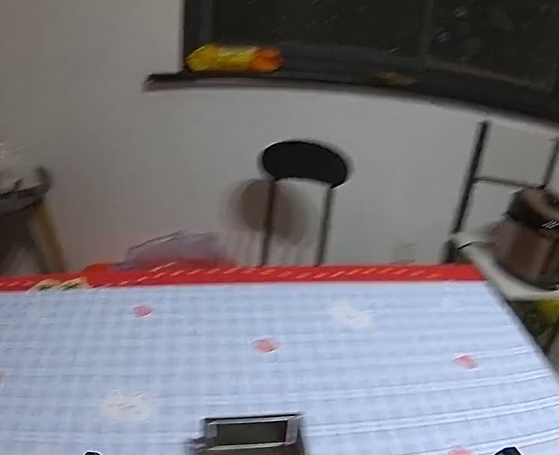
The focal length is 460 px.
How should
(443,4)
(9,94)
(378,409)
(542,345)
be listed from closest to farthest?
(378,409)
(9,94)
(443,4)
(542,345)

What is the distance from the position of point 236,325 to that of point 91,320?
0.663 ft

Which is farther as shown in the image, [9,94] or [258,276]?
[9,94]

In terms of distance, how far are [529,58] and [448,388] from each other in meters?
1.461

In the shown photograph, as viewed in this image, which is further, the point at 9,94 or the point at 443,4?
the point at 443,4

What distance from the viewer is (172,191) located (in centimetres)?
139.3

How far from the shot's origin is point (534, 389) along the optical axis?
19.88 inches

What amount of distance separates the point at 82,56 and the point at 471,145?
124.6cm

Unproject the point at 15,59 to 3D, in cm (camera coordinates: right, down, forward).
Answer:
(-76.5, -53.2, 113.0)

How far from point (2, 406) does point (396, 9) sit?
145.0cm

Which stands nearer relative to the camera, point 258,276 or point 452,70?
point 258,276

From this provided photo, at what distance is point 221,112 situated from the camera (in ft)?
4.300

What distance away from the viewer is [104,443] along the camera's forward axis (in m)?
0.408

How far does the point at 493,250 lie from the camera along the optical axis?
1.467 meters

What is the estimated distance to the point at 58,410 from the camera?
0.440 metres

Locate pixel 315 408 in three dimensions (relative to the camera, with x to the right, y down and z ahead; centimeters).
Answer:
(3.9, 19.7, 47.2)

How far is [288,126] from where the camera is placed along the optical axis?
1356 millimetres

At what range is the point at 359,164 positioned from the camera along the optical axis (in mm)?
1439

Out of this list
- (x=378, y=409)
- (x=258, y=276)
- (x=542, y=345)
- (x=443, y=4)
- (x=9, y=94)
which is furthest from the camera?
(x=542, y=345)

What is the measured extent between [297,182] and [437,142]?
0.482 m

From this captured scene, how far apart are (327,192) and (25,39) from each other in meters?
0.992

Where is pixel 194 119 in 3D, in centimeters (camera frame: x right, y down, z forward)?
(-24.6, -32.2, 130.7)

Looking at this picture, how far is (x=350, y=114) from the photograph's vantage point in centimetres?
136.0
